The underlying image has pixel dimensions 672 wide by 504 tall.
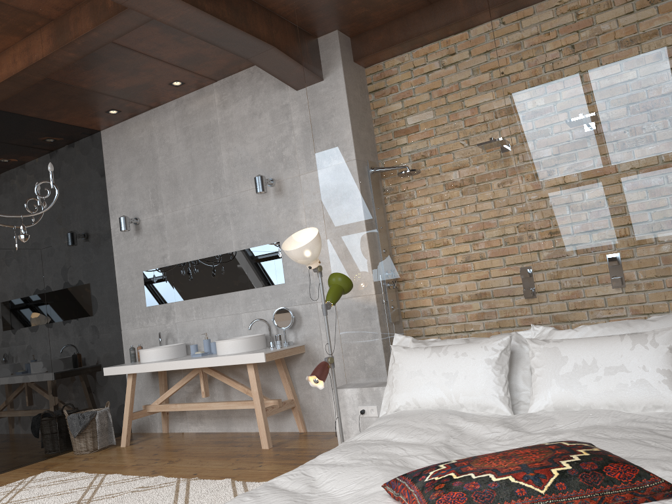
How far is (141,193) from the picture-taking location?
6.22 metres

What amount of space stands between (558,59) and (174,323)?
14.2ft

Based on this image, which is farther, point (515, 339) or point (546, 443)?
point (515, 339)

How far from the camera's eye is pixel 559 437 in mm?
2327

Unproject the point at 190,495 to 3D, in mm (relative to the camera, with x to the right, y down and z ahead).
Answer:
(-900, 1509, 3602)

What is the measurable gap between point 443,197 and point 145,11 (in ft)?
7.36

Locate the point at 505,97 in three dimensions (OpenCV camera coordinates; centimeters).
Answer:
(104, -95, 356)

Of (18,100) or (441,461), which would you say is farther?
(18,100)

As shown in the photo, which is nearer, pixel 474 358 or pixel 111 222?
pixel 474 358

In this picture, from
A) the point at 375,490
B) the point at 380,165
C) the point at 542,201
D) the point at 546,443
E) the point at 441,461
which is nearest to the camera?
the point at 546,443

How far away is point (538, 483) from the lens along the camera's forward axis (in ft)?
5.26

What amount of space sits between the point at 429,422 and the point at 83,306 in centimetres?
443

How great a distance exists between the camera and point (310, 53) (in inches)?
170

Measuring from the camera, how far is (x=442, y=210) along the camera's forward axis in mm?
3774

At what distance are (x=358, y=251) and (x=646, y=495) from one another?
268 centimetres

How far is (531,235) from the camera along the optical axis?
348cm

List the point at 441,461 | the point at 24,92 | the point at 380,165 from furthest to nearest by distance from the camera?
1. the point at 24,92
2. the point at 380,165
3. the point at 441,461

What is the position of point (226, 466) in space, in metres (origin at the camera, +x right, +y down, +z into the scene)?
(-0.80, 1.57, 4.27)

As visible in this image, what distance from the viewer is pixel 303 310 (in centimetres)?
511

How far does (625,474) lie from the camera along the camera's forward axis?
163 centimetres

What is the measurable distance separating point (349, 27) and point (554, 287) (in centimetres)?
228

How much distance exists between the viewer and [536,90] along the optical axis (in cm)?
347

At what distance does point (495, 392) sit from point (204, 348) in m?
3.24
